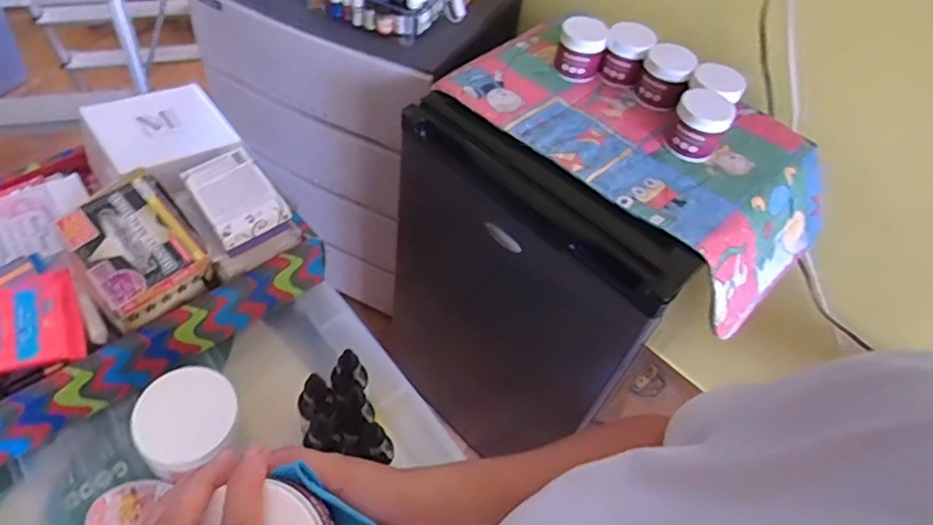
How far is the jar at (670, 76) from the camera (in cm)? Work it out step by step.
Opposite edges: (679, 44), (648, 107)
Actual span ≈ 10.5 cm
Span in the image = √((679 − 648)² + (107 − 44)²) = 70 px
Focal length ≈ 610 px
Distance = focal length × actual span ÷ span in the image = 610 × 10.5 ÷ 70 = 91.5 cm
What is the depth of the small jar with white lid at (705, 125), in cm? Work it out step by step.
Opposite edges: (715, 91), (681, 159)
Actual span ≈ 10.7 cm
Span in the image = √((715 − 681)² + (159 − 91)²) = 76 px
Distance = focal length × actual span ÷ span in the image = 610 × 10.7 ÷ 76 = 85.9 cm
